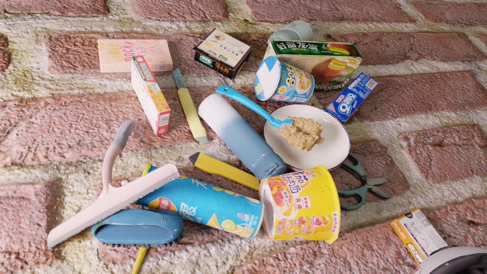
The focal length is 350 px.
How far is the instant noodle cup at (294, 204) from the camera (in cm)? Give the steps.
Edges: (260, 199), (339, 199)
Actual size across the line of sight ~ 14.0 cm
Size in pixels = 339 - 260 = 79 px
Depth = focal length * actual size / size in pixels = 350 * 14.0 / 79 = 62.0 cm
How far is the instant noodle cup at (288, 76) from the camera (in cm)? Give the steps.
Edges: (254, 80), (314, 80)
Actual size across the line of sight ~ 13.4 cm
Size in pixels = 314 - 254 = 60 px
Depth = focal length * actual size / size in pixels = 350 * 13.4 / 60 = 78.2 cm
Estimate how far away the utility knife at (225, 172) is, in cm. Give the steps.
Edges: (189, 156), (259, 185)
Actual size across the line of sight ~ 14.9 cm
Size in pixels = sqrt((259 - 189)**2 + (185 - 156)**2) = 76 px
Depth = focal length * actual size / size in pixels = 350 * 14.9 / 76 = 68.6 cm
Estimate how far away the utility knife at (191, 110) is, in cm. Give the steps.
Edges: (173, 70), (204, 143)
Actual size across the line of sight ~ 17.2 cm
Size in pixels = sqrt((204 - 173)**2 + (143 - 70)**2) = 79 px
Depth = focal length * actual size / size in pixels = 350 * 17.2 / 79 = 76.2 cm
